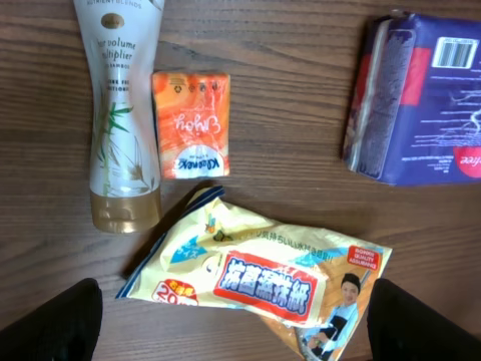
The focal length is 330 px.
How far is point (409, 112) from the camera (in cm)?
23.0
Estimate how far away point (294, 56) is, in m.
0.250
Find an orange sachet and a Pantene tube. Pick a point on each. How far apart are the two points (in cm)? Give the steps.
Orange sachet: at (191, 94), depth ≈ 21.6 cm
Pantene tube: at (118, 21), depth ≈ 17.3 cm
Difference in the image plane ≈ 4.5 cm
Depth difference = 21.6 - 17.3 = 4.3 cm
Distance = sqrt(difference in the image plane^2 + depth difference^2) = sqrt(4.5^2 + 4.3^2) = 6.2 cm
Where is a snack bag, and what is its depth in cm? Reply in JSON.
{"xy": [233, 260], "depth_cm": 27.1}
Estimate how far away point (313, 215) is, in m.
0.315
